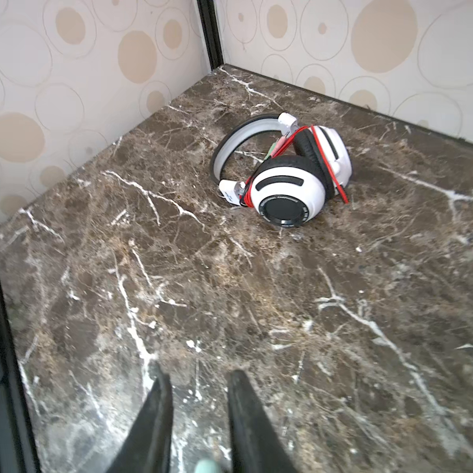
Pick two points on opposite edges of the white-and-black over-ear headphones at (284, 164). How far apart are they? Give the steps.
Actual size ≈ 14.7 cm
Endpoints: (266, 219), (298, 126)
Size in the image = √((298 − 266)² + (219 − 126)²) = 98 px
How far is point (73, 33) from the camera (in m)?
0.56
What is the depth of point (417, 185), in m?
0.38
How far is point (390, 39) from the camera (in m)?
0.43
